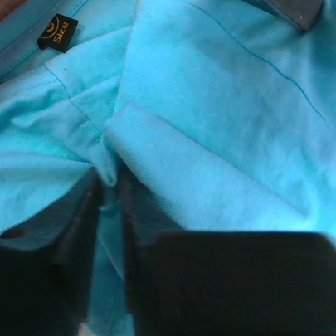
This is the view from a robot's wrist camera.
the collar label at (57, 31) breadth: 1.3 centimetres.
the collar label at (57, 31) observed depth: 15.1 centimetres.
